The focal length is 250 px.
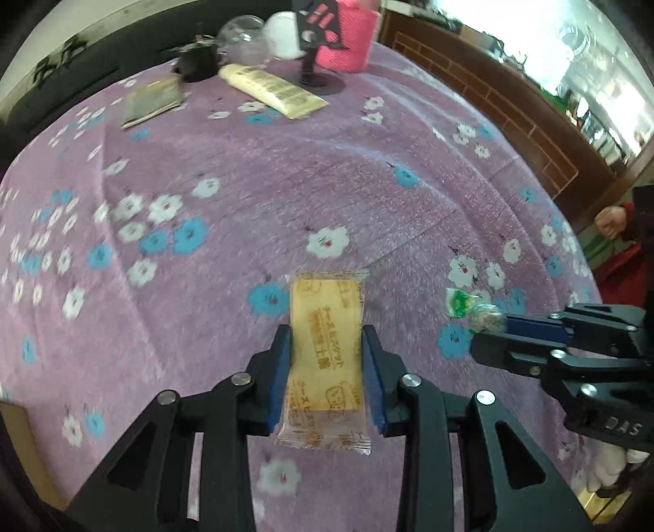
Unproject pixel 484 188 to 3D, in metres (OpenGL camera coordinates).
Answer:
(0.144, 0.074, -0.185)

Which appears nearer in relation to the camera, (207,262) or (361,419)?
(361,419)

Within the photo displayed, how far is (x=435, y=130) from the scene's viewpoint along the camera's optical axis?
0.699 ft

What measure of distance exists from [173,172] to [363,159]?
15.3cm

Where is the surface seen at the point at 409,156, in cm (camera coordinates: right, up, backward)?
(7.4, 9.9, -19.6)

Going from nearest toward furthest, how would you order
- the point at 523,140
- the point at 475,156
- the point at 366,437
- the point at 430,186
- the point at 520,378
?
the point at 366,437, the point at 520,378, the point at 430,186, the point at 475,156, the point at 523,140

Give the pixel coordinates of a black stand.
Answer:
[316, 44]

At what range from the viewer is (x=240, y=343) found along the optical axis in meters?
0.123

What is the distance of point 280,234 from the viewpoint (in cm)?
15.3

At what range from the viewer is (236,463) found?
43 millimetres

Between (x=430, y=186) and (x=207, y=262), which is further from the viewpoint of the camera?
(x=430, y=186)

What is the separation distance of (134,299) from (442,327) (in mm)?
191

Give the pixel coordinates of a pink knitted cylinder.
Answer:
[348, 37]

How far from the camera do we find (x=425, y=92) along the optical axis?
0.264 meters

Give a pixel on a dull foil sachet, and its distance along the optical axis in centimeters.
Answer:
[151,102], 20.1 centimeters

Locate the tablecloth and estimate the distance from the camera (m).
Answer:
[285, 184], 0.168 m

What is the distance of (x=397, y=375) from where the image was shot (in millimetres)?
80

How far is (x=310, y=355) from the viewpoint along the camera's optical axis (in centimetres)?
10.7

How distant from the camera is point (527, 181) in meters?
0.208

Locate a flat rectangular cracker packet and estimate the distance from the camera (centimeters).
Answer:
(324,360), 10.6 centimeters

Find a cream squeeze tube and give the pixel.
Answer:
[271, 88]

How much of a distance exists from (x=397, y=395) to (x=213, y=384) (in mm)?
92

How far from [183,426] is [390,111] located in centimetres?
29.6
